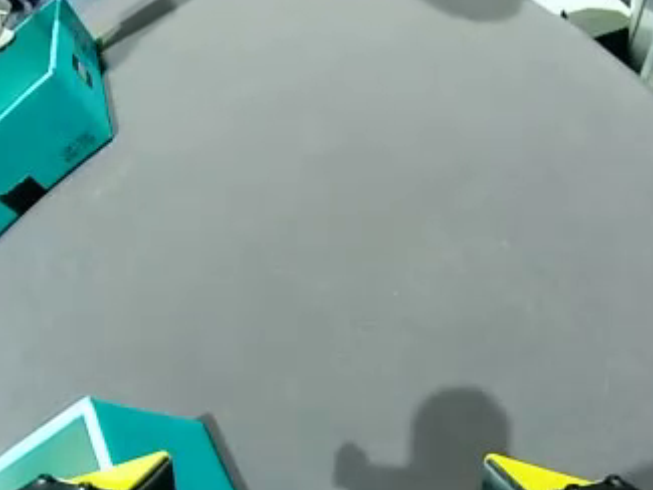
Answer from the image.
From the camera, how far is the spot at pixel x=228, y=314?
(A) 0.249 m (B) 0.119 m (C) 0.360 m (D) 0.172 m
(C) 0.360 m

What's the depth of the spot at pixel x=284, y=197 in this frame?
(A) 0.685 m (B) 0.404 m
(B) 0.404 m

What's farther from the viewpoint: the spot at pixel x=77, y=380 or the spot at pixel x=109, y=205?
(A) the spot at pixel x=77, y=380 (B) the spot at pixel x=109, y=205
(B) the spot at pixel x=109, y=205

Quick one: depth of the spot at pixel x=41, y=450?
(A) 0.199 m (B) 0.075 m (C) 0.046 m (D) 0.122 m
(A) 0.199 m

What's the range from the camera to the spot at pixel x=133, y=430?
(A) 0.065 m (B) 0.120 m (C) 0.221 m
(C) 0.221 m

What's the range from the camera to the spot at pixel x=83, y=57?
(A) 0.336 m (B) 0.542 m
(B) 0.542 m

